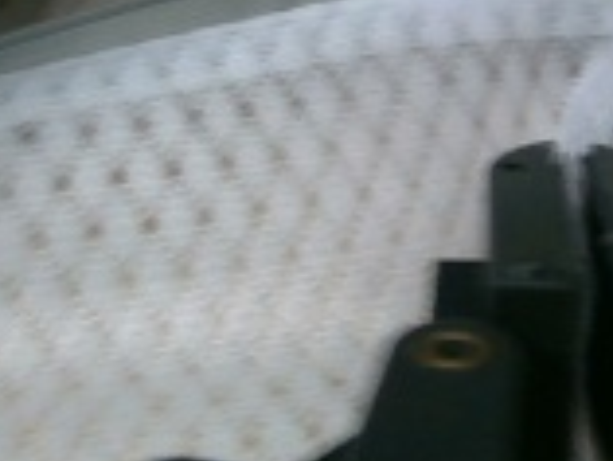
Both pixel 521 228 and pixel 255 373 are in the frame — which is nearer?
pixel 521 228

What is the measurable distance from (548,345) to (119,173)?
0.203 feet

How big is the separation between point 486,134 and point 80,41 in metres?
0.06

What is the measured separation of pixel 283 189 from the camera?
0.11 metres

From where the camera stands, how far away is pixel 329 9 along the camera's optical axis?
0.374 feet

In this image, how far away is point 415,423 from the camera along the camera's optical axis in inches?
2.46

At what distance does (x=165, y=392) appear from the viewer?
0.10m

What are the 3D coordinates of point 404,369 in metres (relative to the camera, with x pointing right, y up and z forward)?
(0.008, -0.011, 0.068)

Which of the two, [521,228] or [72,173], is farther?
[72,173]

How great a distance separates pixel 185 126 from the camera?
0.11 metres

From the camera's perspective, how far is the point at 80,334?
107mm

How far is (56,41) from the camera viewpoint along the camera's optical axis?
0.12 metres

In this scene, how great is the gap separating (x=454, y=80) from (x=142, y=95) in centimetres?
4.0

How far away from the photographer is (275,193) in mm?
107

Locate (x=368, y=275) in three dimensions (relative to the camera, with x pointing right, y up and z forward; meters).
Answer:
(0.008, -0.005, 0.101)

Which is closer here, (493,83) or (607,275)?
(607,275)

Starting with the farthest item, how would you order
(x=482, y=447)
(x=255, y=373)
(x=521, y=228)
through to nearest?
(x=255, y=373) > (x=521, y=228) > (x=482, y=447)

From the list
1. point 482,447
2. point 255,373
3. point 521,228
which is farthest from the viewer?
point 255,373

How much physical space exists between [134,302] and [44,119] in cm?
2.8

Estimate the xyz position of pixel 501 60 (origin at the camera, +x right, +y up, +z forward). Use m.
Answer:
(0.024, 0.021, 0.103)

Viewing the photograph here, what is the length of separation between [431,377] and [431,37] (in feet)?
0.17

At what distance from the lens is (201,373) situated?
10.2cm
